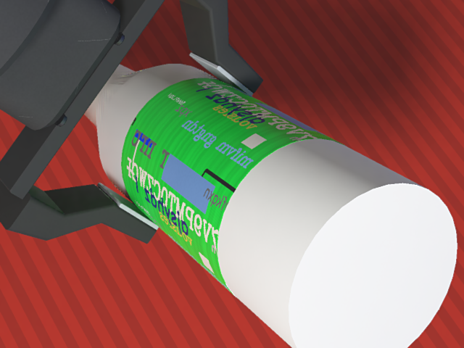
range to the spot at pixel (325, 307): 10 inches
the bottle at (278, 209) depth (from camera): 10 inches
Euclidean distance the bottle at (278, 209) to the spot at pixel (170, 242): 9 inches
direct distance the spot at pixel (378, 59)–the spot at pixel (270, 242): 12 inches
the spot at pixel (378, 59) camera range: 20 inches
camera range to the spot at pixel (129, 149): 13 inches
real distance the spot at pixel (92, 165) to the spot at pixel (325, 307): 11 inches
foreground pick, the spot at pixel (270, 242) vs the spot at pixel (109, 331): The spot at pixel (270, 242)
